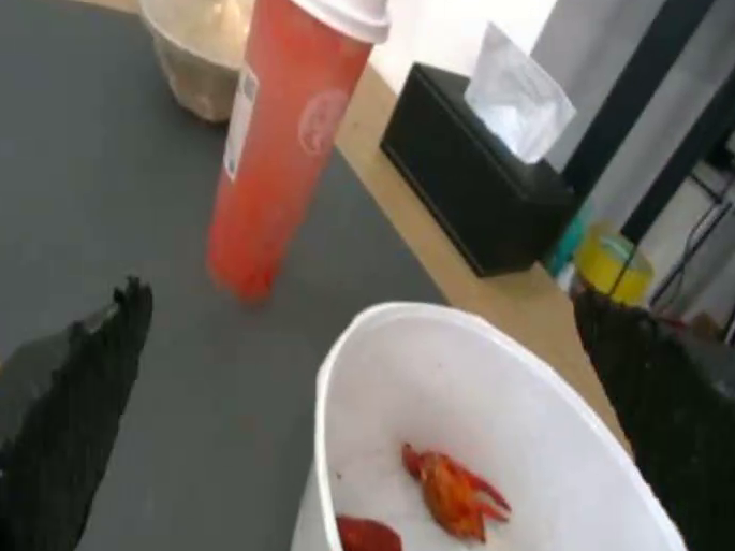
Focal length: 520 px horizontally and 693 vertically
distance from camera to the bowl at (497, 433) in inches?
Maybe 14.2in.
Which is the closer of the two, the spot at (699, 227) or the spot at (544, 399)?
The spot at (544, 399) is in front.
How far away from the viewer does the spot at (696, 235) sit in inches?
Maybe 63.2in.
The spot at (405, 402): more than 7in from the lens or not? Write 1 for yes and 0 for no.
1
